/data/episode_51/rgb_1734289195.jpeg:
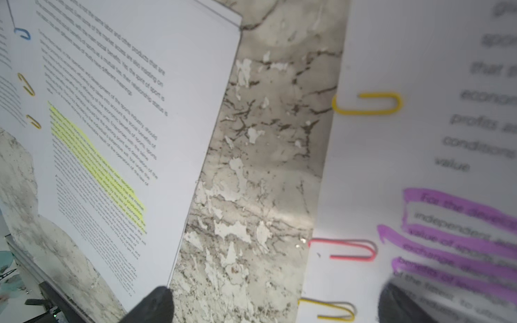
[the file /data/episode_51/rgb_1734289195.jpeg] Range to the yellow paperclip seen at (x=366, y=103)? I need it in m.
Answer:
0.078 m
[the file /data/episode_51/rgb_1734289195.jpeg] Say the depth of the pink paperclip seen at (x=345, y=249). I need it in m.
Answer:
0.097 m
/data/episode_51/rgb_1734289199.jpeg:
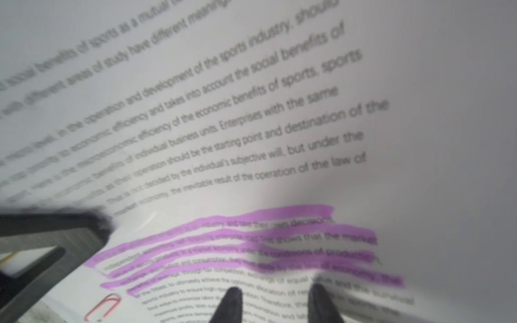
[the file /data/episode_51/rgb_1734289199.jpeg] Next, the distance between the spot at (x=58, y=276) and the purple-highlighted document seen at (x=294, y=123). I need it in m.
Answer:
0.110 m
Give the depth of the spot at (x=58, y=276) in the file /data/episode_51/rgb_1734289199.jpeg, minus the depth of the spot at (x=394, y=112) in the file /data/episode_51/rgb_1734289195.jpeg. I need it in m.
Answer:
0.022 m
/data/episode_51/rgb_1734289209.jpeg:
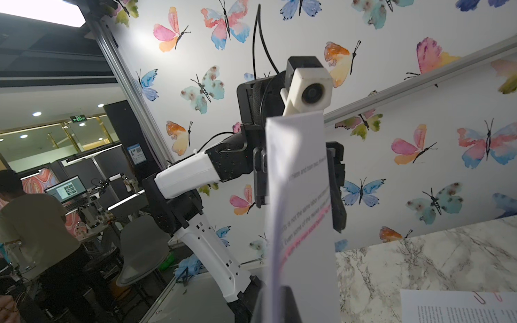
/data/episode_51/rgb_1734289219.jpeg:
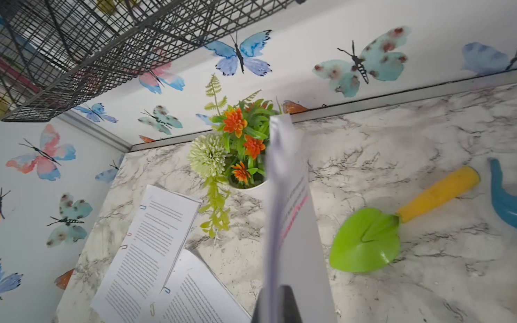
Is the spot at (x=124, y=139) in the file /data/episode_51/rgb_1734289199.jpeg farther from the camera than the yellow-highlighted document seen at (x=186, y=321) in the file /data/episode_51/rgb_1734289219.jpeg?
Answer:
no
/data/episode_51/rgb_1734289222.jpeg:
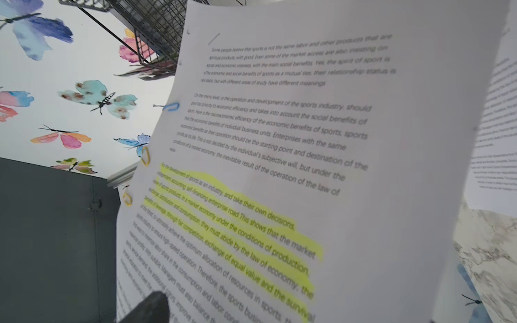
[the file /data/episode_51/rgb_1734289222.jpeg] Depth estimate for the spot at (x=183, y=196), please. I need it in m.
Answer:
0.148 m
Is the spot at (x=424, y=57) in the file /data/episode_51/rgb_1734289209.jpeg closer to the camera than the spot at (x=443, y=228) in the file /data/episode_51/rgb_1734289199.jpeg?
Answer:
no
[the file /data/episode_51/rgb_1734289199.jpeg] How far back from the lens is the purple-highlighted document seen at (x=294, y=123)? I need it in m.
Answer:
0.066 m
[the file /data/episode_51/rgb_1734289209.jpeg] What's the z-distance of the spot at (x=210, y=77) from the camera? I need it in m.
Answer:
0.743 m
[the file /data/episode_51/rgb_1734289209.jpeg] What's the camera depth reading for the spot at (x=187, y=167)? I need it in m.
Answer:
0.416 m
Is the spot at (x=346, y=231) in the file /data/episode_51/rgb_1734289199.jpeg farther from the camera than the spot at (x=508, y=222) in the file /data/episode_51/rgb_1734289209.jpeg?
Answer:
no
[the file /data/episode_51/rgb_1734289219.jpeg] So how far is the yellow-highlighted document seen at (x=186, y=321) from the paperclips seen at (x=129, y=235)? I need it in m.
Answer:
0.302 m
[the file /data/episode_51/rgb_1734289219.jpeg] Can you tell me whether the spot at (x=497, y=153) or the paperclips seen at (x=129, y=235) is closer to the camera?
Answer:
the spot at (x=497, y=153)
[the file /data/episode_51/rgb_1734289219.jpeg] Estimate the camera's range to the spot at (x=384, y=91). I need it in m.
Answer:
0.417 m
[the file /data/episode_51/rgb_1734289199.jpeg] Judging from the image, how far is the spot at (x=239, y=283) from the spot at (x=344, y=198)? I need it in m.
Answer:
0.069 m
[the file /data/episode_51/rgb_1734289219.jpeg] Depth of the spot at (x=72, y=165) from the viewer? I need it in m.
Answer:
0.770 m
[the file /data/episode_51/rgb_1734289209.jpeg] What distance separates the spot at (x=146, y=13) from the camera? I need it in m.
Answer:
0.724 m
